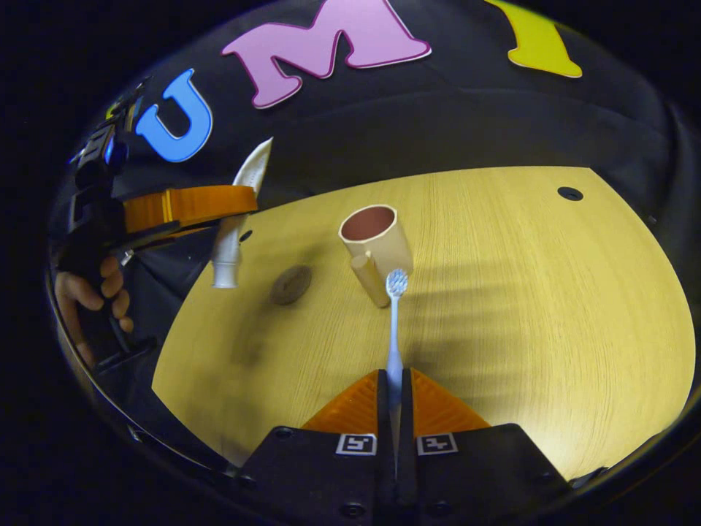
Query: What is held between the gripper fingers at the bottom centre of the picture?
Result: It is a toothbrush, held with its bristled head pointing away from the gripper.
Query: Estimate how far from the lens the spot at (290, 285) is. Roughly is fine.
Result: Around 0.44 meters
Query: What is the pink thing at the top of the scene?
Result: A letter M
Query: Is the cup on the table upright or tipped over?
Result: Upright
